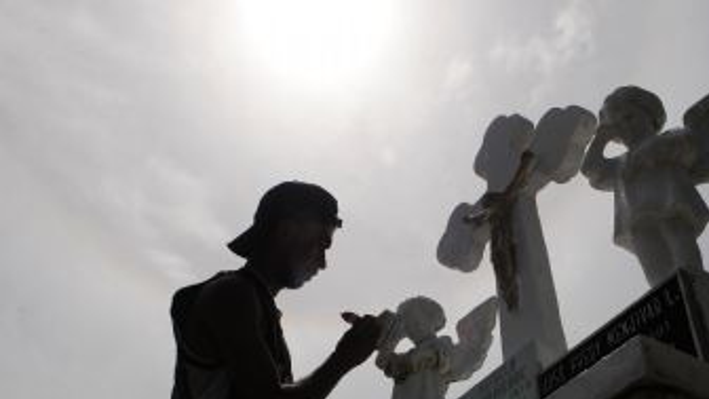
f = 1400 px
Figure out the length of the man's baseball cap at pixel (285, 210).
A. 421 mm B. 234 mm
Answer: B
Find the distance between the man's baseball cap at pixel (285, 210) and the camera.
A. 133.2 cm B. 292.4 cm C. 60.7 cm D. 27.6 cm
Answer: B
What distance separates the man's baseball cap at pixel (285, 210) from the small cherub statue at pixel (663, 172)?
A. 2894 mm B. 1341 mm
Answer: B
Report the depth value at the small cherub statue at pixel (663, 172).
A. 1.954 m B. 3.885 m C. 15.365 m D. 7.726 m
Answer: B
